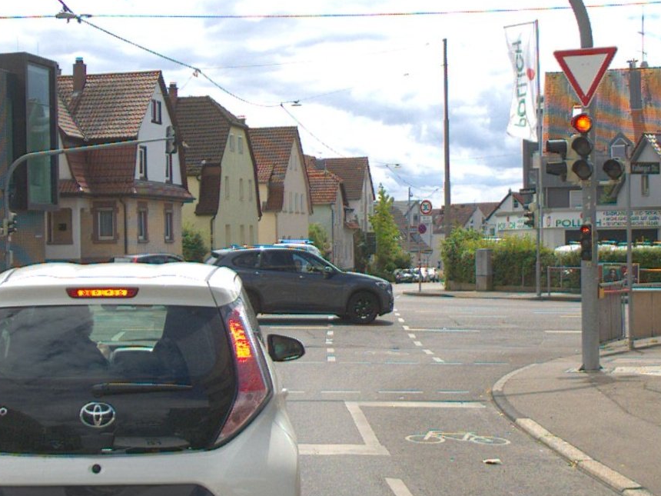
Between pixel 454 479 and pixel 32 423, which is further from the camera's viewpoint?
pixel 454 479

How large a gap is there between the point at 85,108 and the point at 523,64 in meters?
23.4

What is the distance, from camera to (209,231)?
7466 centimetres

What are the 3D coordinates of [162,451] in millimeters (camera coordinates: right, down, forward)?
(-661, 763, 4851)

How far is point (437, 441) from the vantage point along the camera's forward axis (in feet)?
34.5

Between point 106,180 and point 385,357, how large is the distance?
146 feet

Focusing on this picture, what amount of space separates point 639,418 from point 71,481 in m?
7.64

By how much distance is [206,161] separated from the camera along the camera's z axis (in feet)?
247

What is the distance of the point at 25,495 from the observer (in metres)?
4.72

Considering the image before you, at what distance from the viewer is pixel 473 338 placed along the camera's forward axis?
944 inches

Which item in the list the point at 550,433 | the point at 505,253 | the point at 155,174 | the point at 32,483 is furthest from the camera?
the point at 155,174

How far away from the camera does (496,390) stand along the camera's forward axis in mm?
14218

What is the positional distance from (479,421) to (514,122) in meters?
43.8

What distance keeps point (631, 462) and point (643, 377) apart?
562cm

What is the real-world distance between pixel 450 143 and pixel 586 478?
49791 mm

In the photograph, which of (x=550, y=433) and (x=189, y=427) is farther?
(x=550, y=433)

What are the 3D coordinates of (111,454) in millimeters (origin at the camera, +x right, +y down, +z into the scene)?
(-841, 755, 4724)

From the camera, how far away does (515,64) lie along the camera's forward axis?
5400cm

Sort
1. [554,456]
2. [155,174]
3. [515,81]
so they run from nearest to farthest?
1. [554,456]
2. [515,81]
3. [155,174]

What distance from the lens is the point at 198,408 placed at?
190 inches

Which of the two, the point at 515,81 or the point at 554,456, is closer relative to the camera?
the point at 554,456

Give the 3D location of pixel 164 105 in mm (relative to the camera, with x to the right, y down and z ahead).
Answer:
(-8943, -7260, 66327)

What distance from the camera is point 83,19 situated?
30555 mm
